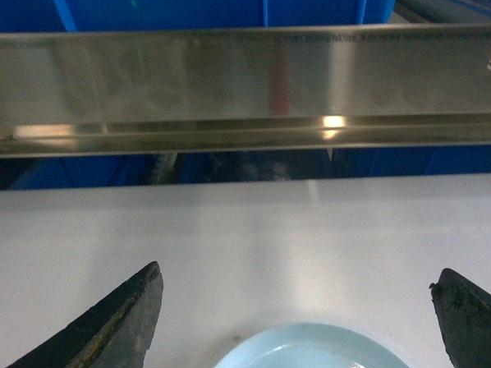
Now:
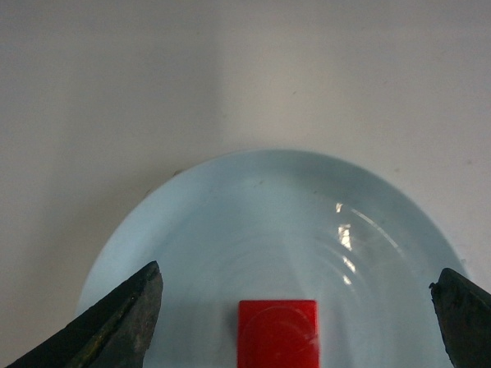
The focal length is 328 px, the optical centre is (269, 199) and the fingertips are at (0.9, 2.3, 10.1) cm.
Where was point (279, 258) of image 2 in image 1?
out of view
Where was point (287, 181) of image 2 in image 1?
[314, 345]
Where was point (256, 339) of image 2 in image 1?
out of view
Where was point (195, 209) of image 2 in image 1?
out of view
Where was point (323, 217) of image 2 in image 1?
out of view
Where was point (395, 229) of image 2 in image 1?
out of view
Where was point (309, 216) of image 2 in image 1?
out of view
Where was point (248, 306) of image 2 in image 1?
out of view
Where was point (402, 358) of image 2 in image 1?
out of view
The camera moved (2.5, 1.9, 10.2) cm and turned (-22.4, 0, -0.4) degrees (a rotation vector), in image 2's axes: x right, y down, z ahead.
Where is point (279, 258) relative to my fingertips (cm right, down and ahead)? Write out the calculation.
Match in image 1: out of view, so can't triangulate
Depth ≈ 17.1 cm
Right of the camera = (x − centre x) × depth / focal length = (279 − 269) × 17.1 / 328 = 0.5 cm
Down from the camera = (y − centre y) × depth / focal length = (258 − 199) × 17.1 / 328 = 3.1 cm
Offset = (right, down, depth) − fingertips = (0.5, 3.1, 17.1) − (0.9, 2.3, 10.1) = (-0.4, 0.8, 7.0) cm
Between the fingers? no
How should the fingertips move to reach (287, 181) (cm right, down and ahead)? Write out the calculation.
Match in image 1: (314, 345)
Lens distortion: small, but there's too little parallax to triangulate reliably
Depth ≈ 18.2 cm
Right of the camera = (x − centre x) × depth / focal length = (287 − 269) × 18.2 / 328 = 1.0 cm
Down from the camera = (y − centre y) × depth / focal length = (181 − 199) × 18.2 / 328 = -1.0 cm
Offset = (right, down, depth) − fingertips = (1.0, -1.0, 18.2) − (0.9, 2.3, 10.1) = (0.1, -3.3, 8.1) cm
Between the fingers? no
